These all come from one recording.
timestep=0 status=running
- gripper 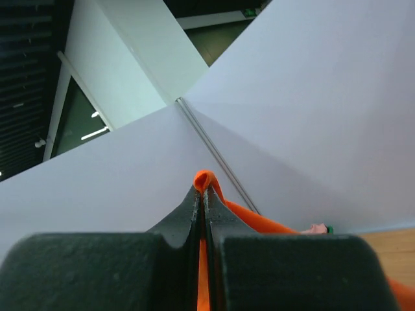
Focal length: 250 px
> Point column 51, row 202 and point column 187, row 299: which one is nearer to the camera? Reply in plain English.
Point column 187, row 299 is the nearer one.
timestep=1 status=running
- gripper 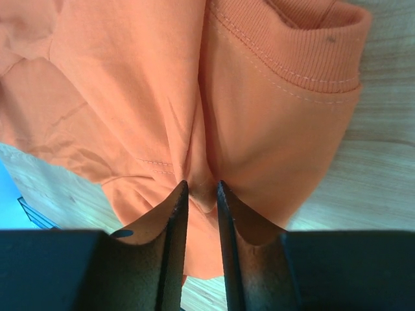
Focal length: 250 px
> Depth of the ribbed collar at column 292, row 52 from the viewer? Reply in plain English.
Approximately 8.7 cm.
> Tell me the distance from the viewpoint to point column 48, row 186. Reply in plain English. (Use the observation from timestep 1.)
Somewhere near 43.9 cm.
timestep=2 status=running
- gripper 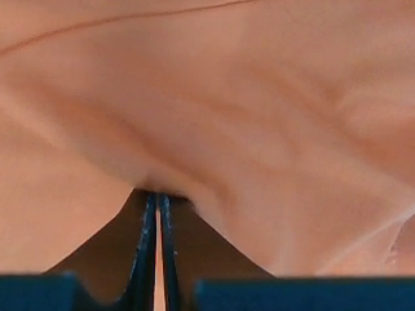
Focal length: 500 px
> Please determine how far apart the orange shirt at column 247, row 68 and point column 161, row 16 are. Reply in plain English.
3.3 cm or so.
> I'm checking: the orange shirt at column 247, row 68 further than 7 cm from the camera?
yes
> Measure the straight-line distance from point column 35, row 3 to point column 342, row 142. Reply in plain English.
About 11.2 cm, straight-line.
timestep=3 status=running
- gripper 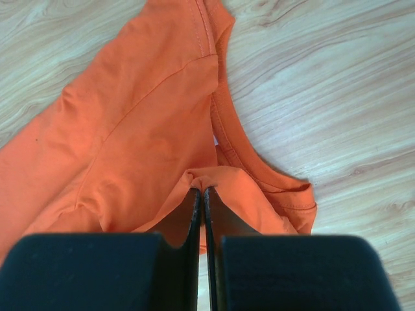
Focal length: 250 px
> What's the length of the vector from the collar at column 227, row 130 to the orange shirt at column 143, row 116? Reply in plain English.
7.9 cm or so.
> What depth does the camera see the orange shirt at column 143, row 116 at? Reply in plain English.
It's 22.6 cm away.
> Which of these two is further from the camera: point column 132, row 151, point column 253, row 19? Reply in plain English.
The more distant is point column 132, row 151.
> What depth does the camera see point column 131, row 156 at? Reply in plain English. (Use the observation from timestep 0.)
Estimated at 112.4 cm.
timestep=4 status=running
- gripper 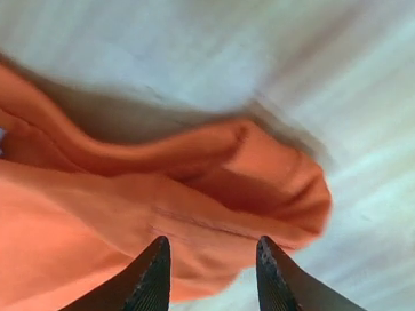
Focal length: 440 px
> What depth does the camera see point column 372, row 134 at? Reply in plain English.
Close to 15.8 cm.
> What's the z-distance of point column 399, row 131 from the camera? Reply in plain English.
That's 15.6 cm.
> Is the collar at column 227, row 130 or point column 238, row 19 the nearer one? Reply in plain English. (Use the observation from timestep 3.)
Point column 238, row 19 is closer.
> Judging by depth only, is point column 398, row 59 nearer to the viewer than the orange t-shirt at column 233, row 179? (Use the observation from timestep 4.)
yes
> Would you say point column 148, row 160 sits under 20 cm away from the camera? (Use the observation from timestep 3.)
no
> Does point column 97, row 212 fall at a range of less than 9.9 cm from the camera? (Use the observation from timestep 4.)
no
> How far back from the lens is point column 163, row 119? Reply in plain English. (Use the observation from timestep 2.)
15.9 cm, roughly.
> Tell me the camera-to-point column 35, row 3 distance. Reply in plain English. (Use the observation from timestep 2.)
It's about 13.1 cm away.
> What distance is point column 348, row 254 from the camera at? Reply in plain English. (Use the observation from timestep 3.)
Point column 348, row 254 sits about 3.2 cm away.
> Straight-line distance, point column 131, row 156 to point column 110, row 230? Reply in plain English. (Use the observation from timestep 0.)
About 32.6 cm.
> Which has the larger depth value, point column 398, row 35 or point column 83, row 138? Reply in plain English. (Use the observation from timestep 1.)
point column 83, row 138
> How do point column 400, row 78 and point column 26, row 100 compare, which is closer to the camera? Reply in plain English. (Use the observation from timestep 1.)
Point column 400, row 78 is closer to the camera.
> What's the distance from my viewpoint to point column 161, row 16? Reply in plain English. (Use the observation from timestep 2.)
Point column 161, row 16 sits about 14.2 cm away.
